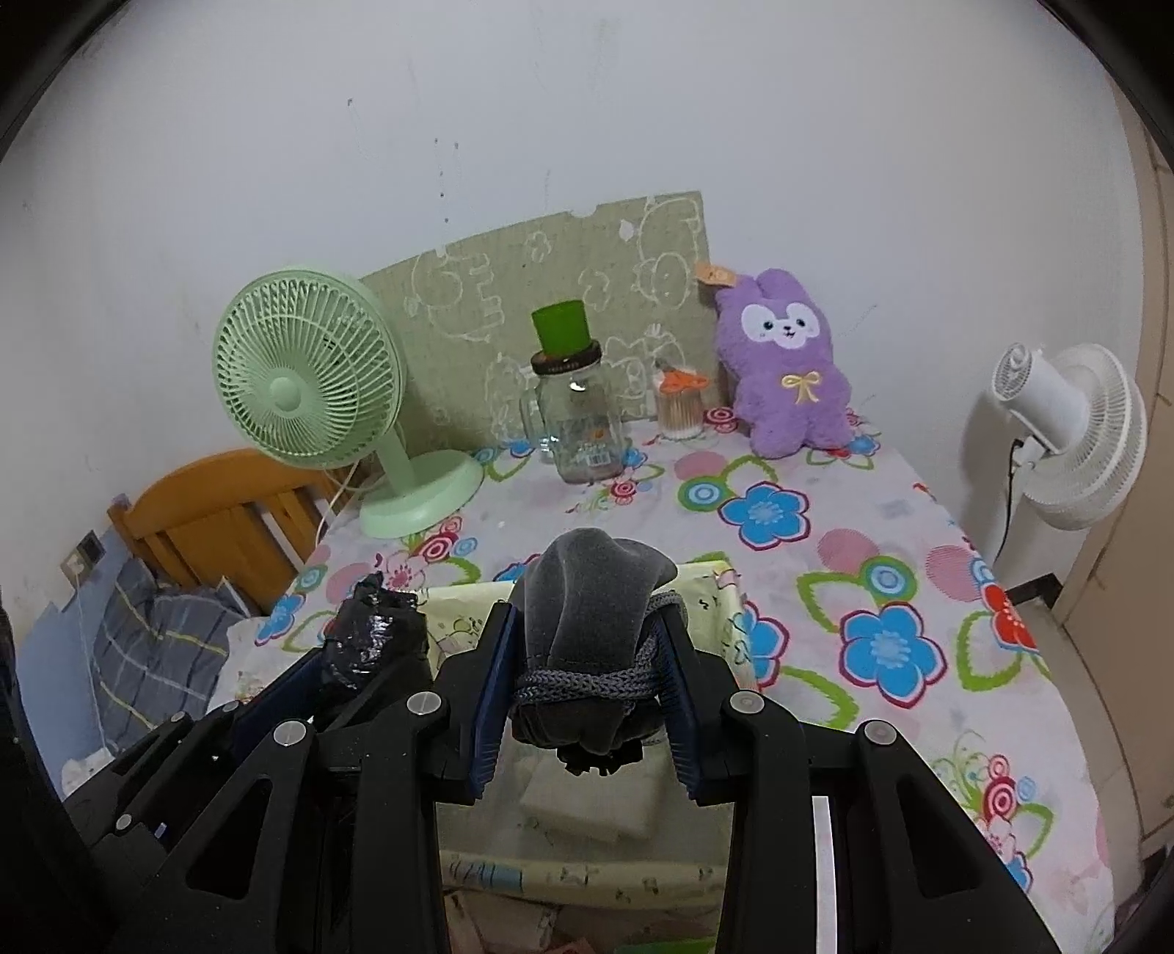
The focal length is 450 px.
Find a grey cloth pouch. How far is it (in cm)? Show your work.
Pixel: (585, 594)
Edge pixels: (525, 635), (654, 647)
Size in the image = √((654 - 525)² + (647 - 635)²) = 130 px
True size ≈ 3.0 cm
Distance from the camera = focal length × true size / size in the image = 450 × 3.0 / 130 = 10.4 cm
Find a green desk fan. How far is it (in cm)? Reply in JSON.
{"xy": [307, 359], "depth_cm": 33.1}
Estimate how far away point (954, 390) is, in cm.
52.5
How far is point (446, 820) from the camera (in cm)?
21.1
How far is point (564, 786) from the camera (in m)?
0.199
